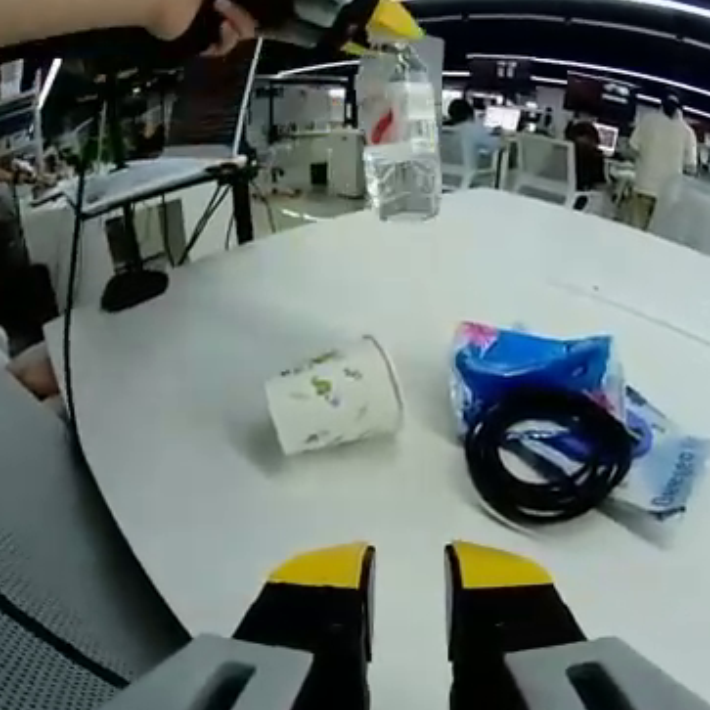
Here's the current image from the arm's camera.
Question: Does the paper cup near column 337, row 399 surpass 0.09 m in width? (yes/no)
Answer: No.

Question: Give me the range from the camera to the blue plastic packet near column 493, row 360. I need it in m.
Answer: Depth: 0.314 m.

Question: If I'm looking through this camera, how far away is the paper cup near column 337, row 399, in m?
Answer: Approximately 0.253 m.

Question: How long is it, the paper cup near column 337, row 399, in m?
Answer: It's 0.081 m long.

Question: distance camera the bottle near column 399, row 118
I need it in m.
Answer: That's 0.268 m.

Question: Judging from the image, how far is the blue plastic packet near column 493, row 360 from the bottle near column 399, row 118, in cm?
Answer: Close to 19.9 cm.

